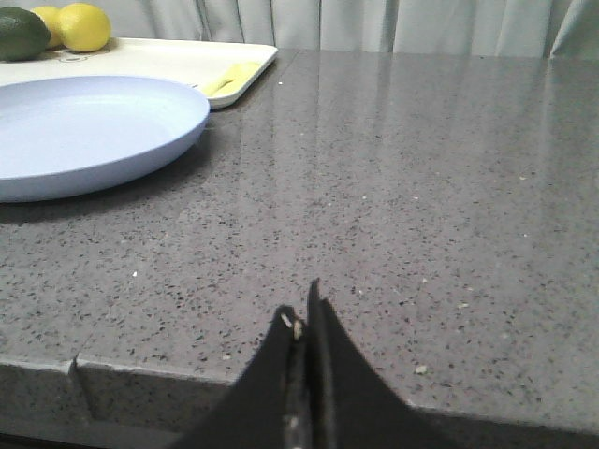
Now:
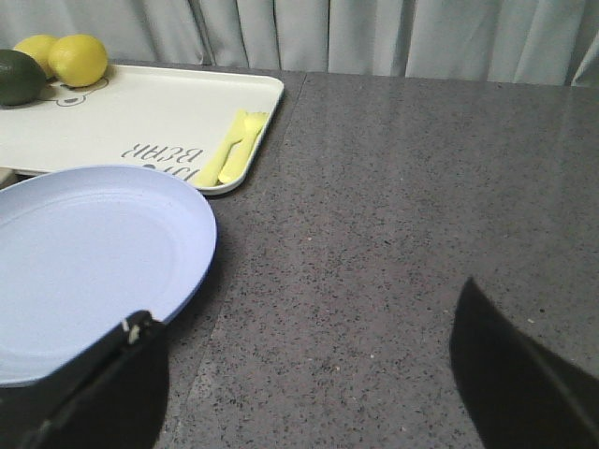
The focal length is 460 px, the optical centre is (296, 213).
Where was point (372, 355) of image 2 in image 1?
[365, 197]
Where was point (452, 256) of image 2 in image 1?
[442, 144]
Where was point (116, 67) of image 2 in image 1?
[118, 40]
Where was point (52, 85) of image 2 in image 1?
[57, 52]
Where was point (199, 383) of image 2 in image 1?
[188, 212]
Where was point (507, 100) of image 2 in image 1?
[489, 65]
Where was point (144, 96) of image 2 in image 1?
[143, 57]
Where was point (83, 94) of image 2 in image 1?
[85, 56]
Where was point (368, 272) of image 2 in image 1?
[359, 152]
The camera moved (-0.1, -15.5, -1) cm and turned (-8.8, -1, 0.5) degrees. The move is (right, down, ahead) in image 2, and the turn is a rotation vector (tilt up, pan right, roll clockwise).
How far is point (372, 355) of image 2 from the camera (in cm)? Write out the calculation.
Same point in image 1: (365, 197)
Lens distortion: small
Corrected for the turn = (365, 197) rotated by (8.8, 1, -0.5) degrees = (374, 125)
Disparity in y = 125 - 355 = -230 px
Pixels from centre = 125 - 213 = -88 px
Depth = (focal length * move down - pixels from centre * move ahead) / disparity = (460 * (-15.5) - (-88) * (-1)) / (-230) = (-7130 - 88) / (-230) = -7218 / (-230) = 31.4 cm
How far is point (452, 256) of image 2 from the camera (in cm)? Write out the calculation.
Same point in image 1: (442, 144)
Lens distortion: small
Corrected for the turn = (442, 144) rotated by (8.8, 1, -0.5) degrees = (455, 67)
Disparity in y = 67 - 256 = -189 px
Pixels from centre = 67 - 213 = -146 px
Depth = (focal length * move down - pixels from centre * move ahead) / disparity = (460 * (-15.5) - (-146) * (-1)) / (-189) = (-7130 - 146) / (-189) = -7276 / (-189) = 38.5 cm
